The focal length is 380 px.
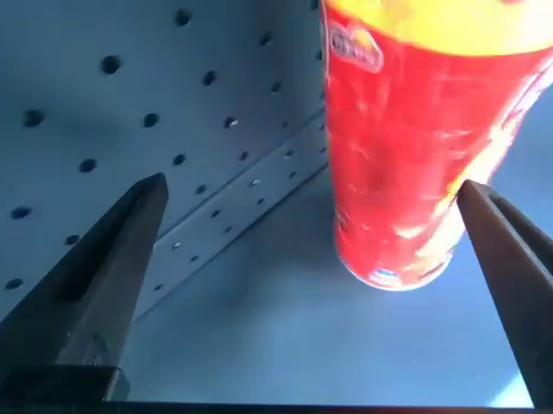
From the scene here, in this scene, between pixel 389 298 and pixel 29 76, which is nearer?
pixel 29 76

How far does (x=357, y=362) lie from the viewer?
7.62 inches

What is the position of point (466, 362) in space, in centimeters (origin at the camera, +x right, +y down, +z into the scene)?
(9.6, 7.9, 18.7)

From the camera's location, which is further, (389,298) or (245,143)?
(389,298)

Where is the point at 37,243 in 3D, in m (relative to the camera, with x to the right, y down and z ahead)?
(-0.079, 0.012, 0.125)

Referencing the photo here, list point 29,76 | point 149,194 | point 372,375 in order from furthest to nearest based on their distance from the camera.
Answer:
point 372,375
point 149,194
point 29,76

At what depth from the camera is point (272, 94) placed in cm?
15.3

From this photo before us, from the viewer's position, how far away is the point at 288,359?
19.8 cm

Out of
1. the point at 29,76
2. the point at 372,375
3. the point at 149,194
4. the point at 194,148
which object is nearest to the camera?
the point at 29,76

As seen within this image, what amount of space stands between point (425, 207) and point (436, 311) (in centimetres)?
9.8

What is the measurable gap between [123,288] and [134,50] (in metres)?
0.06

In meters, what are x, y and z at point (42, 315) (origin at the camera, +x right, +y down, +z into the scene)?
(-0.047, 0.022, 0.075)

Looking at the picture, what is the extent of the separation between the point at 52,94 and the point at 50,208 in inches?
1.58

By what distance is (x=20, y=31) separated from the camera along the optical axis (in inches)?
3.17

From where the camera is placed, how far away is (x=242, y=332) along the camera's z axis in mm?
205

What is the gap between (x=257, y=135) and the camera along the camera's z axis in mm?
166

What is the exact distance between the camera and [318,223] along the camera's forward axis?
225 millimetres

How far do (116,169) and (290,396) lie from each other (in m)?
0.14

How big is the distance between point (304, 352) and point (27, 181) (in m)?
0.15

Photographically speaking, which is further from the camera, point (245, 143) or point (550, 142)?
point (550, 142)

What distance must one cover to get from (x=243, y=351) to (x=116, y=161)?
0.13 metres

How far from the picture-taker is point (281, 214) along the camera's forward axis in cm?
22.9

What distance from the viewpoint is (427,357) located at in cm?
19.0
